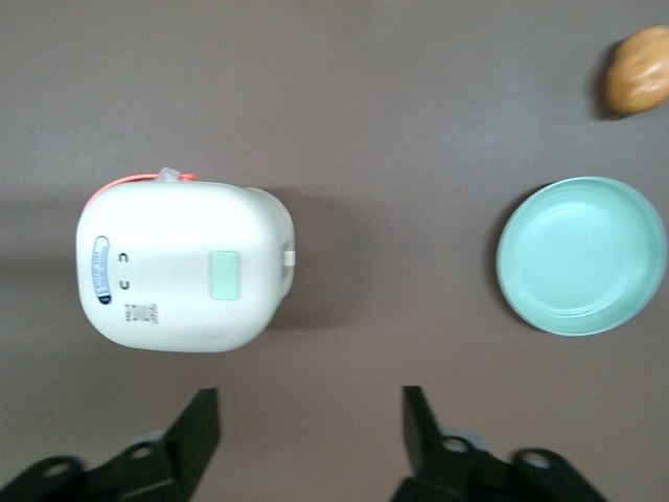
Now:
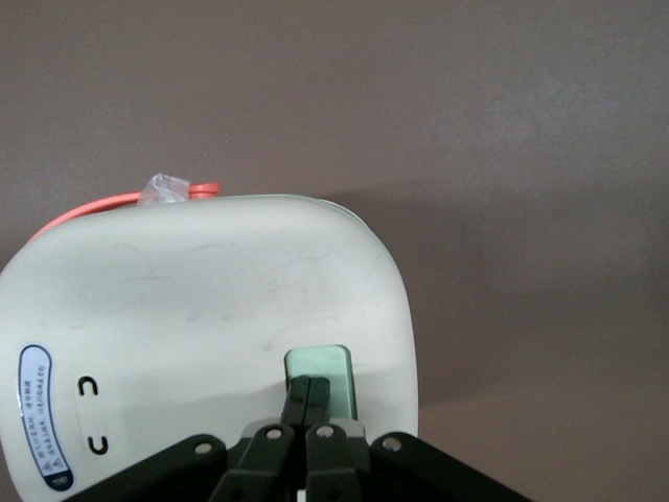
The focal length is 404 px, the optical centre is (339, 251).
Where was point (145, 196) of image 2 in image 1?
[158, 176]
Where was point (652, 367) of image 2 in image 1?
[457, 319]
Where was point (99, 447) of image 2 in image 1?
[125, 286]
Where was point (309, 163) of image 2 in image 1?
[259, 166]
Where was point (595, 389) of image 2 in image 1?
[422, 329]
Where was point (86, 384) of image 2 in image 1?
[122, 256]
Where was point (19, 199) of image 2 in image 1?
[76, 166]
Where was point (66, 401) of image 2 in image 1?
[112, 263]
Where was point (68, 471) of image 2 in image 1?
[109, 295]
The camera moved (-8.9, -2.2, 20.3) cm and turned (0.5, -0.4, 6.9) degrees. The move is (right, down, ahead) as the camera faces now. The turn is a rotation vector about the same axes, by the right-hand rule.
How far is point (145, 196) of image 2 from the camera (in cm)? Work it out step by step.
Same point in image 1: (158, 176)
Lens distortion: small
Corrected for the turn = (158, 176) rotated by (-0.5, 0.4, -6.9) degrees = (154, 202)
Disparity in x = 154 - 145 = 9 px, too small to triangulate
Estimated depth ≈ 17.1 cm
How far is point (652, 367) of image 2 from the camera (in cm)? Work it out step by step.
Same point in image 1: (457, 319)
Lens distortion: small
Corrected for the turn = (457, 319) rotated by (-0.5, 0.4, -6.9) degrees = (468, 308)
Disparity in x = 468 - 652 = -184 px
Pixels from centre = 468 - 339 = 129 px
Depth = (focal length × move right - pixels from centre × move ahead) / disparity = (404 × (-8.9) - 129 × 20.3) / (-184) = (-3595.6 - 2618.7) / (-184) = -6214.3 / (-184) = 33.8 cm
